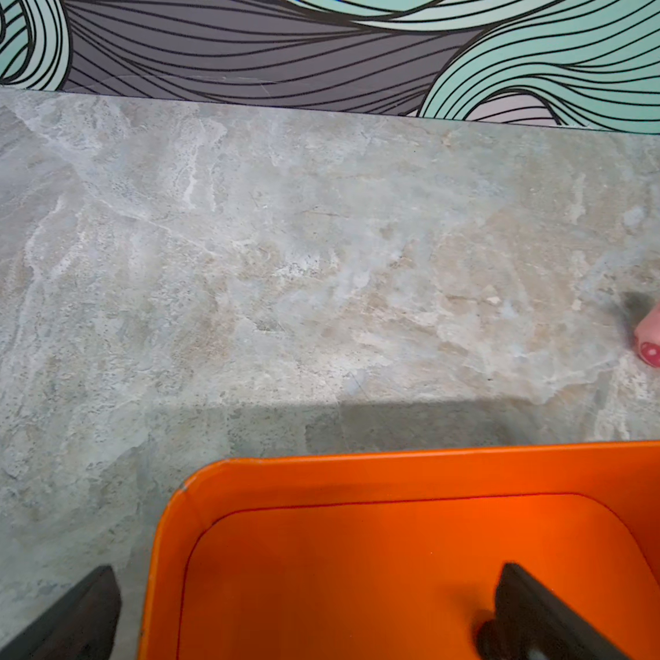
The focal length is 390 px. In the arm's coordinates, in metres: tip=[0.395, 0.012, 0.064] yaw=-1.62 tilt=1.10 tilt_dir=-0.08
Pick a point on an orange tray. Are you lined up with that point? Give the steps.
Orange tray: pixel (324, 572)
Spot straight below the gripper: (294, 610)
Offset right in the picture ≈ 0.010 m
Offset up in the picture ≈ 0.012 m
Picture right, in the arm's axes = (cos(yaw), sin(yaw)) = (cos(-1.62), sin(-1.62)) = (-0.049, -0.999)
Picture up, in the arm's axes = (-sin(yaw), cos(yaw)) = (0.999, -0.049)
Move = offset right · picture right + offset up · picture up = 0.010 · (-0.049, -0.999) + 0.012 · (0.999, -0.049) = (0.011, -0.011) m
Target = tip + move = (0.395, 0.012) + (0.011, -0.011) = (0.406, 0.001) m
Distance to move = √(0.011² + (-0.011)²) = 0.016 m
Lined up (within 0.02 m)? 0.016 < 0.02, so yes
